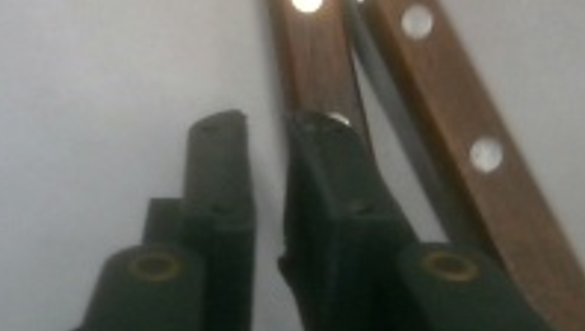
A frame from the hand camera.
Input: From where this photo was taken, how far away is point (226, 196)?
Output: 79 millimetres
Input: Guess how far point (276, 279) is from the lens.
Output: 110 millimetres
Input: Quick one: depth of point (7, 131)?
Output: 122 millimetres
Input: What's the camera's distance to point (350, 155)?
Output: 89 millimetres
Input: For point (524, 314) and point (471, 196), whose distance to the camera is larger?
Output: point (471, 196)
Input: Point (542, 175) is how far from the camera?
Output: 132 millimetres
Input: How far is point (276, 279) away from point (524, 314)?
Output: 51 millimetres
